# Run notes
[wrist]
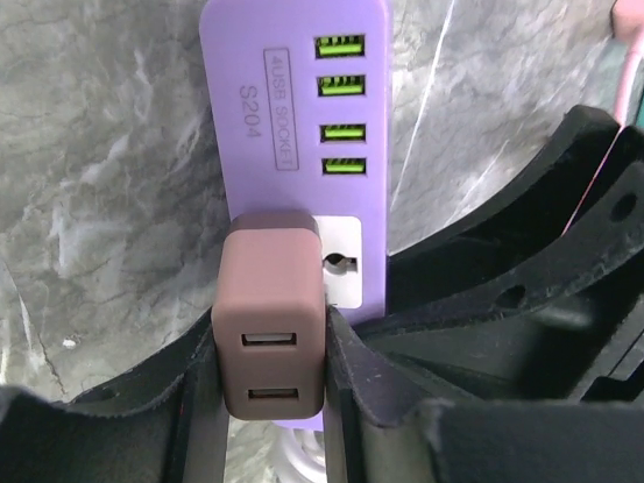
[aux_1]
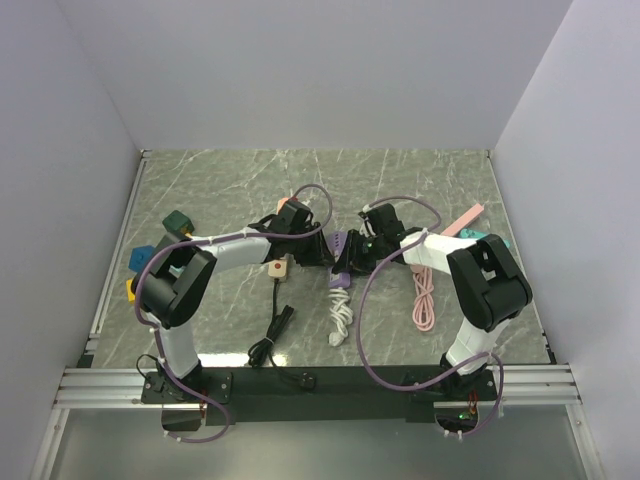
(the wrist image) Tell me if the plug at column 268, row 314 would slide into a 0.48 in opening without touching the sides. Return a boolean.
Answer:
False
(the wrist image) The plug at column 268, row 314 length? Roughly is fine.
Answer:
2 in
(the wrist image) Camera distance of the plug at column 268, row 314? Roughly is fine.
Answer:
4 in
